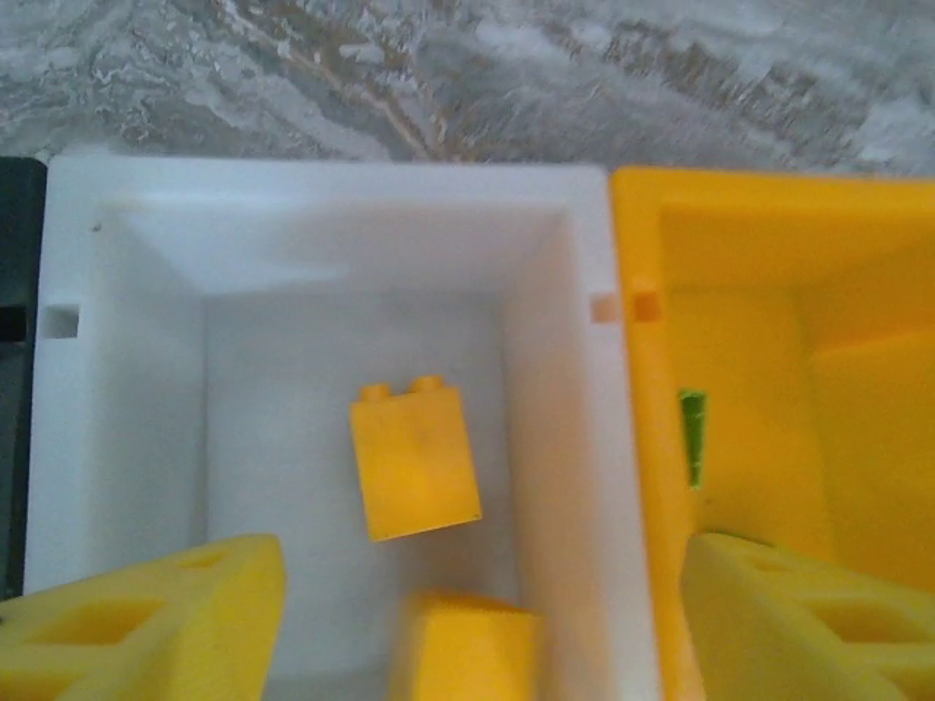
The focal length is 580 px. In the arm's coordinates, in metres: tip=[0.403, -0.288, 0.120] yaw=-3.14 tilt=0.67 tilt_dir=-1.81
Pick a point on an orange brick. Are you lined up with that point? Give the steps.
Orange brick: pixel (417, 459)
Going straight down, the gripper lands at: (437, 526)
Offset right in the image ≈ -0.006 m
Offset up in the image ≈ 0.018 m
Image right, in the arm's axes = (cos(yaw), sin(yaw)) = (cos(-3.14), sin(-3.14)) = (-1.000, -0.002)
Image up, in the arm's axes = (-sin(yaw), cos(yaw)) = (0.002, -1.000)
Move = offset right · image right + offset up · image up = -0.006 · (-1.000, -0.002) + 0.018 · (0.002, -1.000) = (0.006, -0.018) m
Goal = tip + move = (0.403, -0.288) + (0.006, -0.018) = (0.409, -0.306) m
Length of the move = √(0.006² + (-0.018)²) = 0.019 m
Lined up (within 0.02 m)? 0.019 < 0.02, so yes
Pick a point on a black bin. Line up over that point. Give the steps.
Black bin: pixel (13, 292)
Going straight down, the gripper lands at: (437, 526)
Offset right in the image ≈ -0.088 m
Offset up in the image ≈ 0.048 m
Image right, in the arm's axes = (cos(yaw), sin(yaw)) = (cos(-3.14), sin(-3.14)) = (-1.000, -0.002)
Image up, in the arm's axes = (-sin(yaw), cos(yaw)) = (0.002, -1.000)
Move = offset right · image right + offset up · image up = -0.088 · (-1.000, -0.002) + 0.048 · (0.002, -1.000) = (0.088, -0.048) m
Goal = tip + move = (0.403, -0.288) + (0.088, -0.048) = (0.491, -0.336) m
Length of the move = √(0.088² + (-0.048)²) = 0.100 m
Lined up to begin with (within 0.02 m)? 0.100 ≥ 0.02, so no
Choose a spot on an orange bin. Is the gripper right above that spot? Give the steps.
Orange bin: pixel (760, 249)
Going straight down, the gripper lands at: (437, 526)
Offset right in the image ≈ 0.094 m
Offset up in the image ≈ 0.080 m
Image right, in the arm's axes = (cos(yaw), sin(yaw)) = (cos(-3.14), sin(-3.14)) = (-1.000, -0.002)
Image up, in the arm's axes = (-sin(yaw), cos(yaw)) = (0.002, -1.000)
Move = offset right · image right + offset up · image up = 0.094 · (-1.000, -0.002) + 0.080 · (0.002, -1.000) = (-0.094, -0.080) m
Goal = tip + move = (0.403, -0.288) + (-0.094, -0.080) = (0.309, -0.368) m
Length of the move = √((-0.094)² + (-0.080)²) = 0.123 m
Lined up (within 0.02 m)? 0.123 ≥ 0.02, so no
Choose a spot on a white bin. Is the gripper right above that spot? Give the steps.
White bin: pixel (322, 183)
Going straight down, the gripper lands at: (437, 526)
Offset right in the image ≈ -0.031 m
Offset up in the image ≈ 0.076 m
Image right, in the arm's axes = (cos(yaw), sin(yaw)) = (cos(-3.14), sin(-3.14)) = (-1.000, -0.002)
Image up, in the arm's axes = (-sin(yaw), cos(yaw)) = (0.002, -1.000)
Move = offset right · image right + offset up · image up = -0.031 · (-1.000, -0.002) + 0.076 · (0.002, -1.000) = (0.031, -0.076) m
Goal = tip + move = (0.403, -0.288) + (0.031, -0.076) = (0.434, -0.364) m
Length of the move = √(0.031² + (-0.076)²) = 0.082 m
Lined up (within 0.02 m)? 0.082 ≥ 0.02, so no
